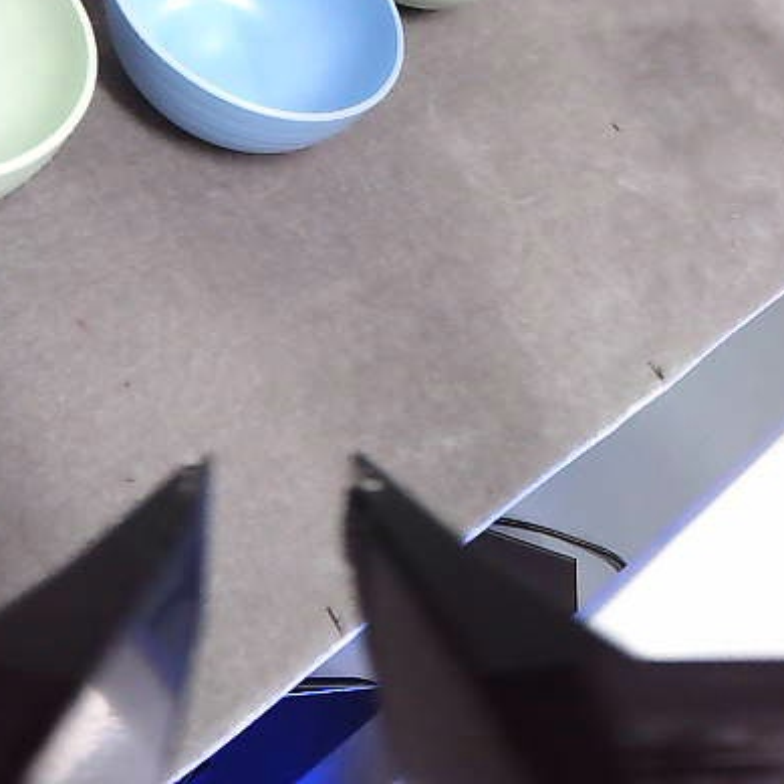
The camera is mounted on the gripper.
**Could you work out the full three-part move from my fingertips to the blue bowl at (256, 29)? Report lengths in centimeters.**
left 1.1, up 4.0, forward 35.0

